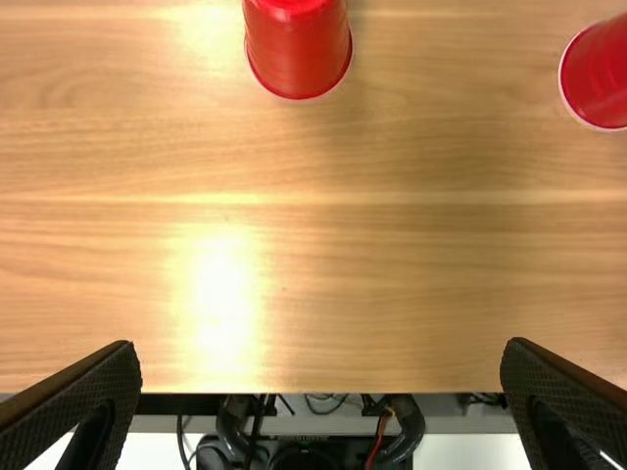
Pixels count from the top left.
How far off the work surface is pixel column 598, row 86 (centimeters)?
2.9
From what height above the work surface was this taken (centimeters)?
34.5
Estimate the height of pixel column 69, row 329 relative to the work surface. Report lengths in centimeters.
0.0
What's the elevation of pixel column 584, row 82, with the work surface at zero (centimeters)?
2.0
